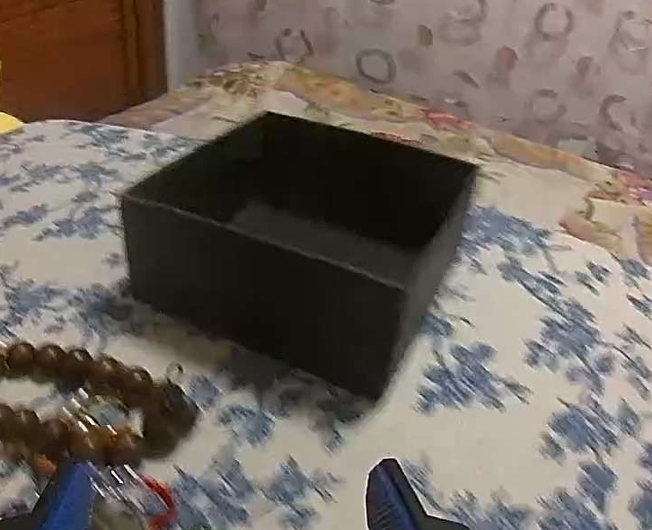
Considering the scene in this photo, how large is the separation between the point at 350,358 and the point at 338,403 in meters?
0.020

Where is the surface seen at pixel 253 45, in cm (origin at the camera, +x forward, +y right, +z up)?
(213.7, -26.5, 90.6)

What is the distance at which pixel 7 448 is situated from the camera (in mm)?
172

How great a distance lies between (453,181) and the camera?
0.280 meters

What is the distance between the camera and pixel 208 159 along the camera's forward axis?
0.900ft

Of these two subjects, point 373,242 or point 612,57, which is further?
point 612,57

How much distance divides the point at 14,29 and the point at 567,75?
1745mm

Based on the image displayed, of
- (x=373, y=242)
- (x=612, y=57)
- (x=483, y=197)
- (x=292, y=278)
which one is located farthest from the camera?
(x=612, y=57)

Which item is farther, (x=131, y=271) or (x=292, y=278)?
(x=131, y=271)

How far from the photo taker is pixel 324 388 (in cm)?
21.8

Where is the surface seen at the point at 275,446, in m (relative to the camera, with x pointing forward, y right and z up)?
(0.192, -0.017, -0.065)

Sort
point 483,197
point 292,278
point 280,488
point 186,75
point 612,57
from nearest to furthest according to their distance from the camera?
point 280,488
point 292,278
point 483,197
point 612,57
point 186,75

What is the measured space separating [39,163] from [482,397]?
34.7cm

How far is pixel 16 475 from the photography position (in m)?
0.163

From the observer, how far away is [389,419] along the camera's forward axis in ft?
0.683

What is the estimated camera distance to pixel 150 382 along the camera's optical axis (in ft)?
0.671

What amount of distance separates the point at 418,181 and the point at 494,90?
6.052 ft

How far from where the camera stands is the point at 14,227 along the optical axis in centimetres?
29.8

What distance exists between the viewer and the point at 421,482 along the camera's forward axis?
0.604ft

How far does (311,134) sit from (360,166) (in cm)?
3.3

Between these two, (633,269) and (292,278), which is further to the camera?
(633,269)

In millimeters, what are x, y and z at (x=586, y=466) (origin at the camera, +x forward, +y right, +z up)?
(196, 109, -76)

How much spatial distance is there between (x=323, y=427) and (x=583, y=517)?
0.353 ft
